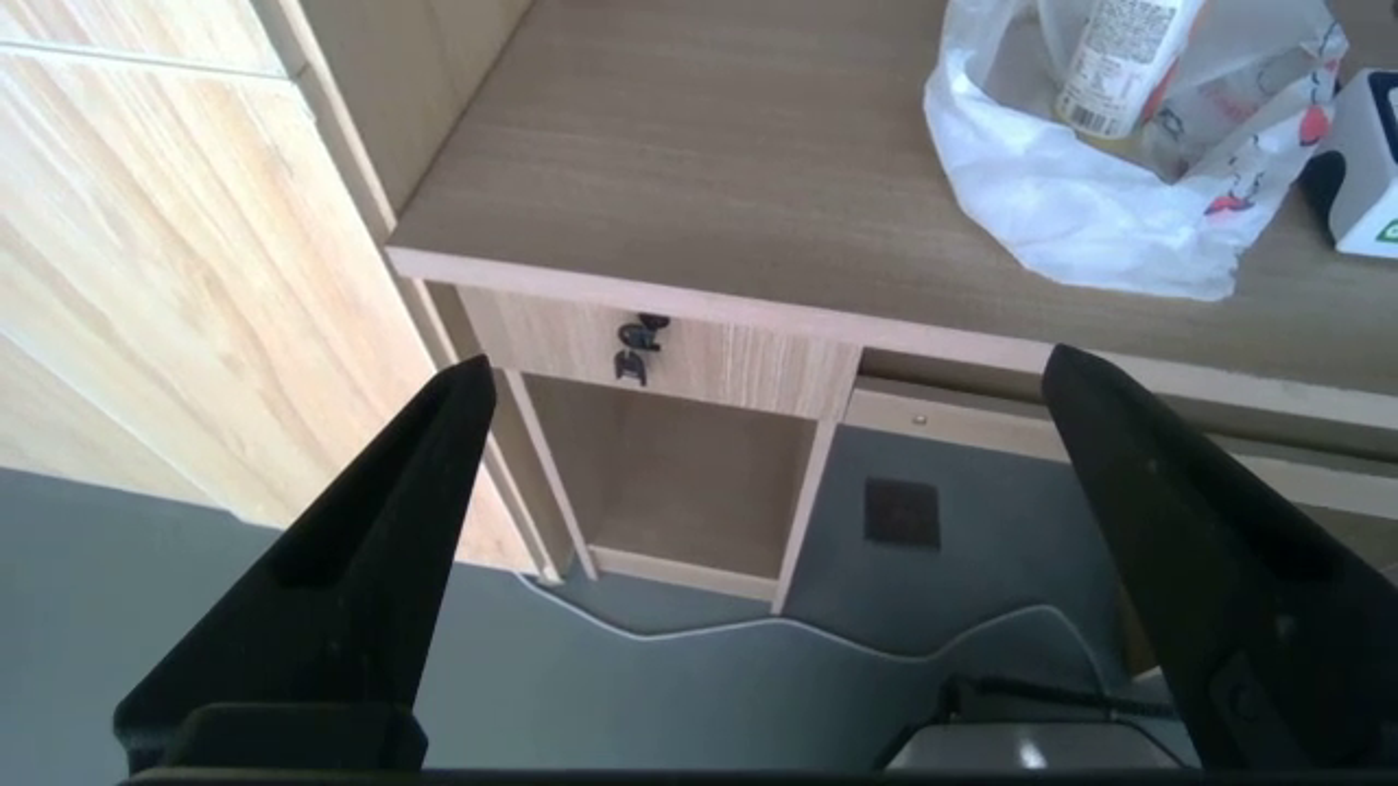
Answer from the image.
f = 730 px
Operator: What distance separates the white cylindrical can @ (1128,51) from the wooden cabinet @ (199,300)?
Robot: The straight-line distance between the white cylindrical can @ (1128,51) and the wooden cabinet @ (199,300) is 70.6 cm.
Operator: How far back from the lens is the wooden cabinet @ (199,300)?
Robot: Seen from the camera, the wooden cabinet @ (199,300) lies at a depth of 57.8 cm.
